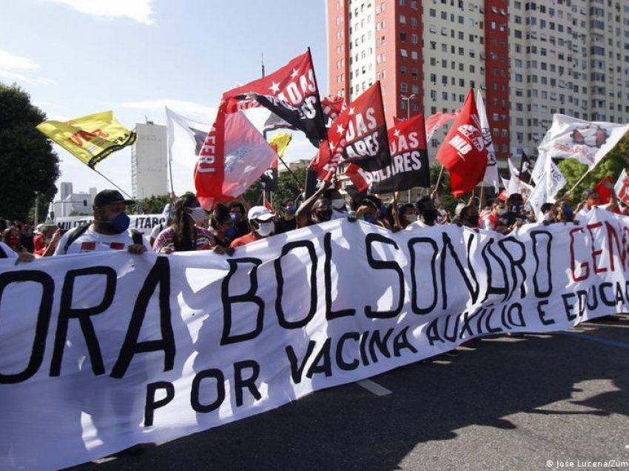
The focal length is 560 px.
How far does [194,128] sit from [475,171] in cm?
462

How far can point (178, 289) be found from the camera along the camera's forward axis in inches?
163

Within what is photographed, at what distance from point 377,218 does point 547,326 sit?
8.10 feet

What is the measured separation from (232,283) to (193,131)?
5467 millimetres

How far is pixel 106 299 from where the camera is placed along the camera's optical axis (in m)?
3.80

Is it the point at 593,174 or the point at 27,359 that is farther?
the point at 593,174

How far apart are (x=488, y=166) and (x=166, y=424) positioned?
855 cm

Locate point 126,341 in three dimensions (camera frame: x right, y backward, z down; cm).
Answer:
(-129, -382, 73)

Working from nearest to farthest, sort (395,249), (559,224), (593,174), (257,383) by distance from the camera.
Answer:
(257,383) → (395,249) → (559,224) → (593,174)

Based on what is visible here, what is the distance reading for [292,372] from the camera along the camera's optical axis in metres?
4.55

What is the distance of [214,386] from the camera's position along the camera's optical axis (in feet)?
13.5

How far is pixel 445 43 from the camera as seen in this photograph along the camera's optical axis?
256ft

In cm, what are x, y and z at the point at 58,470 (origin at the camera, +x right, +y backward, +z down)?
(-156, -339, 143)

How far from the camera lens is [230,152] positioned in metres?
7.44

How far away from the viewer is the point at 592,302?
7.24 m

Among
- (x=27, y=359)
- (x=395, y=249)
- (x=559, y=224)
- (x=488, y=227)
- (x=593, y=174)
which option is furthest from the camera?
(x=593, y=174)

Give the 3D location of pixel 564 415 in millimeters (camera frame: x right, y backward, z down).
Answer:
(1823, -4066, 1306)

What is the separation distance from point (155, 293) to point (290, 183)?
6983cm

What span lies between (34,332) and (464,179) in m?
6.52

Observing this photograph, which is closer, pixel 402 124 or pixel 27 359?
pixel 27 359

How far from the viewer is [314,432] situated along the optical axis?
390cm

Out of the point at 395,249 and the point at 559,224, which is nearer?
the point at 395,249

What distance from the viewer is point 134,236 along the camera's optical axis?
13.4ft
